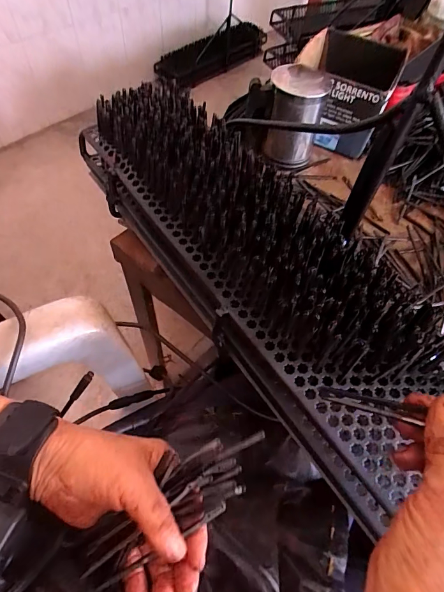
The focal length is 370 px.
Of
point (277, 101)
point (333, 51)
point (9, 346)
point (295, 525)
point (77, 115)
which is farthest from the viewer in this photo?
point (77, 115)

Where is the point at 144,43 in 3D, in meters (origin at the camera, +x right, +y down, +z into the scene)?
(-0.329, -1.071, 1.567)

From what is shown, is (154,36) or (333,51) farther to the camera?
(154,36)

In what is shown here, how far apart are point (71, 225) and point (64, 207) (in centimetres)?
6.8

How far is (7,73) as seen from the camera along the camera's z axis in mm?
1178

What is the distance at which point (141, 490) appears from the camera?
0.750ft

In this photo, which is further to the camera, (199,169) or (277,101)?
(277,101)

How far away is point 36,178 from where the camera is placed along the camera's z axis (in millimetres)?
1268

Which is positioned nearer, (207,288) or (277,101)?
(207,288)

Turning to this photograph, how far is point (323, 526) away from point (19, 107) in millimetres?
1477

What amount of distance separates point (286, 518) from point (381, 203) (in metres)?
0.420

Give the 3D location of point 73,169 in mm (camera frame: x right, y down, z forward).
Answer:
(-489, -417, 1217)

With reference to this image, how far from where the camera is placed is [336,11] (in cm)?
115.8

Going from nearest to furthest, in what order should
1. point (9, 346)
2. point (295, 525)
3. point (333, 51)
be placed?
point (9, 346)
point (295, 525)
point (333, 51)

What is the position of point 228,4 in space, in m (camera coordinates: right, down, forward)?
(0.027, -1.179, 1.495)

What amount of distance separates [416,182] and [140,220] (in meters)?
0.406

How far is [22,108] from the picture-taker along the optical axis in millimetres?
1262

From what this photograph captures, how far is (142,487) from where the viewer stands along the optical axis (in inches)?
9.03

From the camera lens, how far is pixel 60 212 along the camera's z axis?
1.261 meters

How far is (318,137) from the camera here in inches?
22.37

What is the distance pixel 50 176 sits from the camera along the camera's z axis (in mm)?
1258

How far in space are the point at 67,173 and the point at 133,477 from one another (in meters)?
1.215

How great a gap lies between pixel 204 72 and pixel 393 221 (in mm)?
1595
